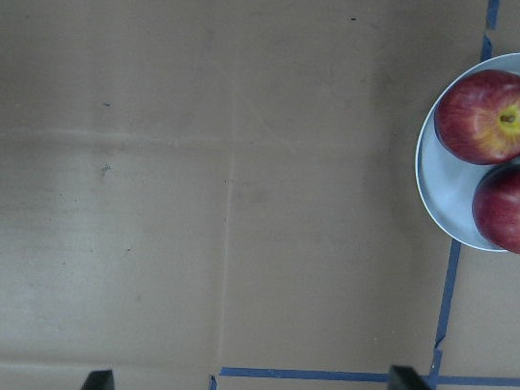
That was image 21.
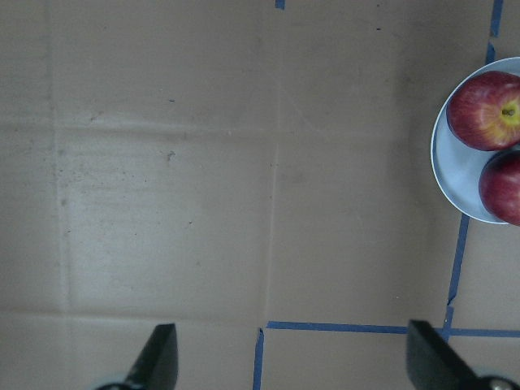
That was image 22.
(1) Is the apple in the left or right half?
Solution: Right
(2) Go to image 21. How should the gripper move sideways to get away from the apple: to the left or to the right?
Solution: Left
